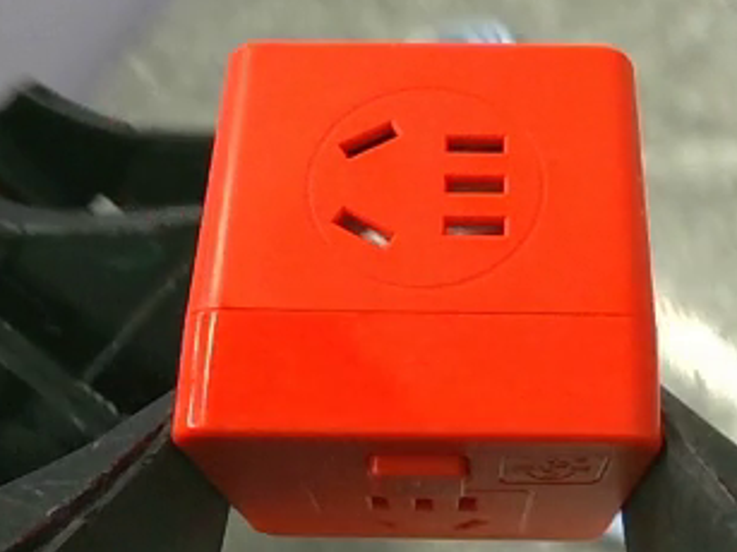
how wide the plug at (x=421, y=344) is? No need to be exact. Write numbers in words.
six centimetres
